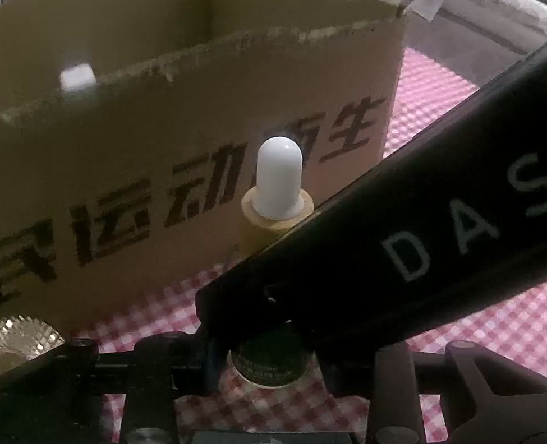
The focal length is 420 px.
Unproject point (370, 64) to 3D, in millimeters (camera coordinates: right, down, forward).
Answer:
(41, -67, 168)

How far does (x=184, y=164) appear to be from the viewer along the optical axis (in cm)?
14.5

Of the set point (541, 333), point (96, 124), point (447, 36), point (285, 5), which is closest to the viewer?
point (96, 124)

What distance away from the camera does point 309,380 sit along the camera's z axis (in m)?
0.156

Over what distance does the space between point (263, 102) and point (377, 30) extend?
0.059m

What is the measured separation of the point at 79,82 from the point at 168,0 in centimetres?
10.0

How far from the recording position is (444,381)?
88mm

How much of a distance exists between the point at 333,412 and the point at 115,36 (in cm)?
29.9

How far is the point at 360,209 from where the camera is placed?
68mm

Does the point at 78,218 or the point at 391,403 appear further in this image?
the point at 78,218

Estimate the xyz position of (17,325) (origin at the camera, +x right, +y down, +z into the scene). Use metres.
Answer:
(-0.089, 0.036, 0.124)

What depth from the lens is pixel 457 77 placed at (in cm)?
36.8

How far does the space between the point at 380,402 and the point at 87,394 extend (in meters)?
0.059

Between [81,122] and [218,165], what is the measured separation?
57mm

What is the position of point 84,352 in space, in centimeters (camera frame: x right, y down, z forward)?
(-4.5, 3.1, 9.1)

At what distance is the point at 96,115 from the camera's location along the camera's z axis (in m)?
0.113

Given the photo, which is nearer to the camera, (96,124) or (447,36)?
(96,124)

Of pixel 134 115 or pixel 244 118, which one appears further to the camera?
pixel 244 118

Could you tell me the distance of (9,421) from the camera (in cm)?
5.7

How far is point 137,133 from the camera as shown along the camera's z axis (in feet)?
0.412

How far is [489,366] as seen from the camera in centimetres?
8.2

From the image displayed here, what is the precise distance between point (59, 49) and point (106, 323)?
0.220m

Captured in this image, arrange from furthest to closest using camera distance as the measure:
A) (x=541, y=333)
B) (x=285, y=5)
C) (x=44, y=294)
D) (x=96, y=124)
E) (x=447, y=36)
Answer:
1. (x=447, y=36)
2. (x=285, y=5)
3. (x=541, y=333)
4. (x=44, y=294)
5. (x=96, y=124)
